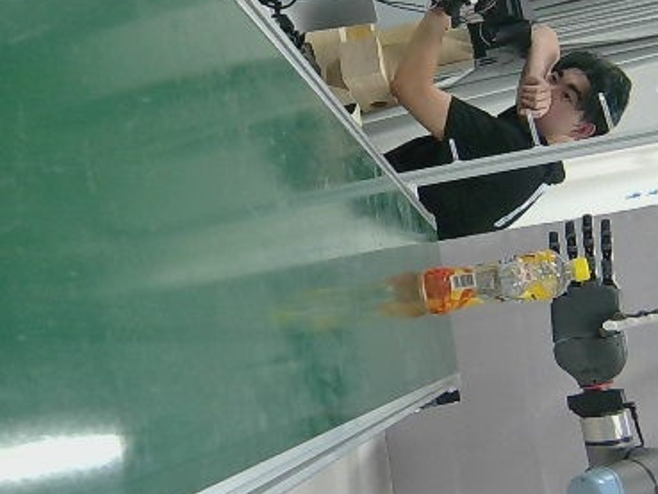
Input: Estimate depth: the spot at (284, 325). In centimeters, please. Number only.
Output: 45.1
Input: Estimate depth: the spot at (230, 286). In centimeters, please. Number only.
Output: 37.4
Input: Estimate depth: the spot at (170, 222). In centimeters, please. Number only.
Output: 31.5
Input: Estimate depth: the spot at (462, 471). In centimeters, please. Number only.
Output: 170.1
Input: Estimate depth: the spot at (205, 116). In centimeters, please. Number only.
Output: 37.6
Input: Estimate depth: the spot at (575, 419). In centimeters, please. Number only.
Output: 165.5
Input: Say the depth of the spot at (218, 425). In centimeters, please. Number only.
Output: 33.6
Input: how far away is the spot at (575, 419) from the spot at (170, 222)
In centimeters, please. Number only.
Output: 148.6
